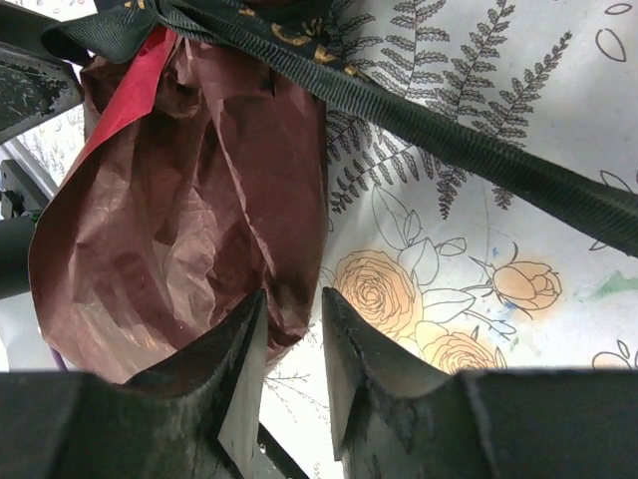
(1) Which is more close to camera, the spot at pixel (x=122, y=255) or the spot at pixel (x=266, y=224)?
Solution: spot at pixel (x=266, y=224)
(2) How far from the camera would you say the spot at pixel (x=510, y=204) is? Give it in cm.
Solution: 13.5
(3) What's the z-distance of the spot at pixel (x=133, y=141) from the camera? Give it in cm.
Solution: 15.9
(4) The spot at pixel (x=135, y=177) and the spot at pixel (x=436, y=123): which of them is farther from the lens?
Solution: spot at pixel (x=135, y=177)
(5) Find the distance between the spot at pixel (x=235, y=339) and the camera. Give it in cm.
Solution: 9.5
